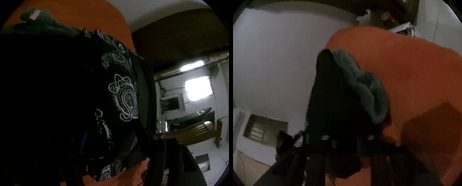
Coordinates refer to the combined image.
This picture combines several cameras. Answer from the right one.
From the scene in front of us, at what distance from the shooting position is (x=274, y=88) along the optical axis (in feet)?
3.321

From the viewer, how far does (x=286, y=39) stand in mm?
763

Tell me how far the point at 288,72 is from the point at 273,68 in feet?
0.800

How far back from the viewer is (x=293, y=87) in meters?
1.152

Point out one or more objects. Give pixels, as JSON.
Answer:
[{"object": "white wall", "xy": [275, 55]}, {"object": "green garment", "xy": [363, 88]}, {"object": "orange cover", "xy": [414, 70]}, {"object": "black garment", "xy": [331, 92]}, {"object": "barred window", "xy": [265, 129]}]

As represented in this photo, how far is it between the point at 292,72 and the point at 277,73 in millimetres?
221

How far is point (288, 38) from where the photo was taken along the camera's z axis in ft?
2.521

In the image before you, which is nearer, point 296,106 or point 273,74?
point 273,74

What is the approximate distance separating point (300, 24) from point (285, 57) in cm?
45.1

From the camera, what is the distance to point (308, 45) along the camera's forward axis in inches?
37.39

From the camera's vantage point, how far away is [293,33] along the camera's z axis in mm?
757

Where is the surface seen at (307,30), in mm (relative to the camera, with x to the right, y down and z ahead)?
(-496, -776, 833)

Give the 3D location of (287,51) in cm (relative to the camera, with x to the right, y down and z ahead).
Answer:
(-74.8, -52.1, 86.5)

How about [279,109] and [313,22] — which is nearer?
[313,22]

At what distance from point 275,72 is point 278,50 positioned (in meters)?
0.300

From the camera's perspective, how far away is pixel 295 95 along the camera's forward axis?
1223mm

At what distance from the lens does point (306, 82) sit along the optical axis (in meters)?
1.192
